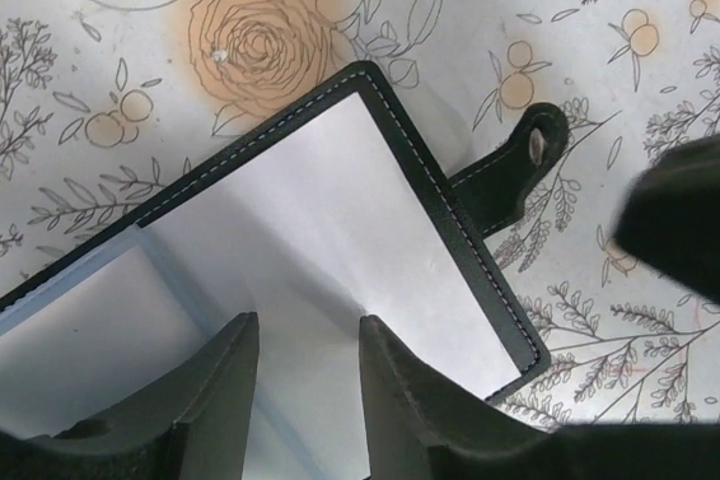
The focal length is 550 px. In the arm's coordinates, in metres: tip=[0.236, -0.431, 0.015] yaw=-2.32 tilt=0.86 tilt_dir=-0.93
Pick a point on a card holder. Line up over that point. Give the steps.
Card holder: at (319, 229)
Going straight down, the gripper lands at: (304, 319)
Gap right in the image: about 0.004 m
Gap up in the image: about 0.025 m
Image right, in the arm's axes = (cos(yaw), sin(yaw)) = (cos(-2.32), sin(-2.32)) = (-0.681, -0.732)
Image up, in the arm's axes = (-sin(yaw), cos(yaw)) = (0.732, -0.681)
Move = gap right * image right + gap up * image up = 0.004 * (-0.681, -0.732) + 0.025 * (0.732, -0.681) = (0.016, -0.020) m
New position = tip + move = (0.236, -0.431) + (0.016, -0.020) = (0.252, -0.451) m
Length of the move = sqrt(0.016^2 + (-0.020)^2) = 0.026 m
Lined up already (within 0.02 m)? 0.026 >= 0.02, so no
